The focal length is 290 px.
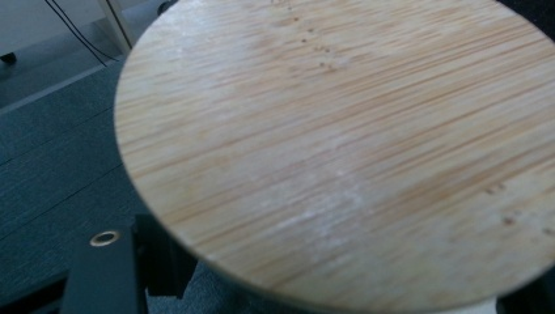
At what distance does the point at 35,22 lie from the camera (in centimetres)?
133.2

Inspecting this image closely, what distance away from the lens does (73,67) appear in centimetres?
151.3

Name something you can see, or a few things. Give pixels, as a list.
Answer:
- bamboo lid (340,143)

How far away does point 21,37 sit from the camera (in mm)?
1334
